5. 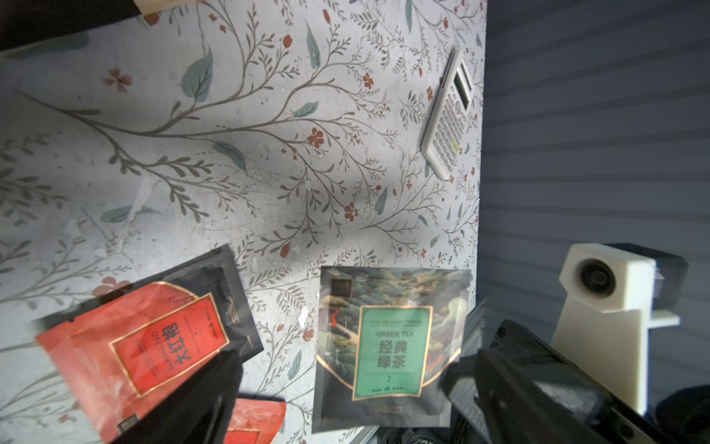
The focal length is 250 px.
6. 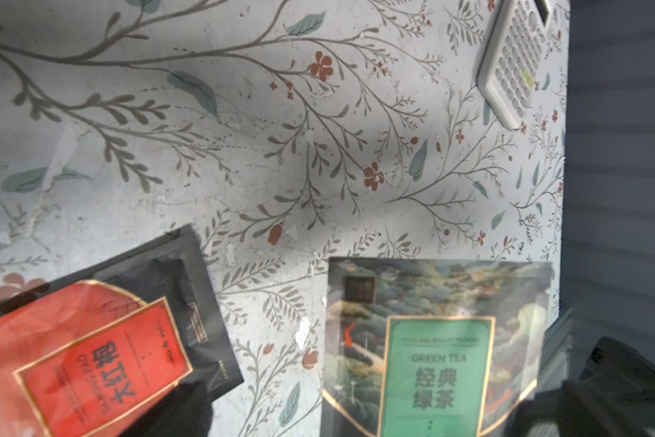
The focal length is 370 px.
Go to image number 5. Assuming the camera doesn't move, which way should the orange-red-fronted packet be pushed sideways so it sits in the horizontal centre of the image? right
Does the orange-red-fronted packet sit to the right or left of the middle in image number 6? left
